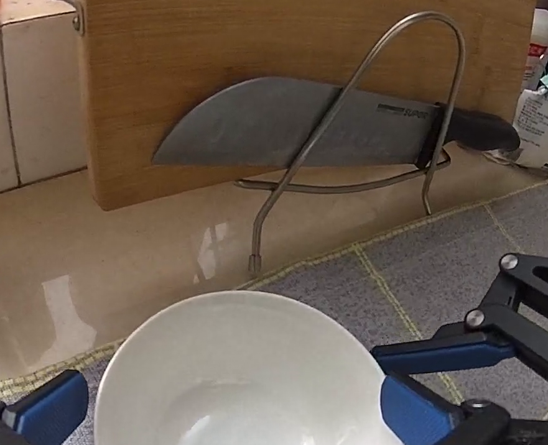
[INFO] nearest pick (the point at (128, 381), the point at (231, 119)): The point at (128, 381)
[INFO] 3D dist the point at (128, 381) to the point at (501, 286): 5.7 inches
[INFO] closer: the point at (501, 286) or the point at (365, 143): The point at (501, 286)
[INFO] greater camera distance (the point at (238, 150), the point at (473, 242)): The point at (473, 242)
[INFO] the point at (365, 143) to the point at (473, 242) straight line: 5.2 inches
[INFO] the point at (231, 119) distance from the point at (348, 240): 5.0 inches
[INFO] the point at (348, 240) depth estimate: 11.4 inches
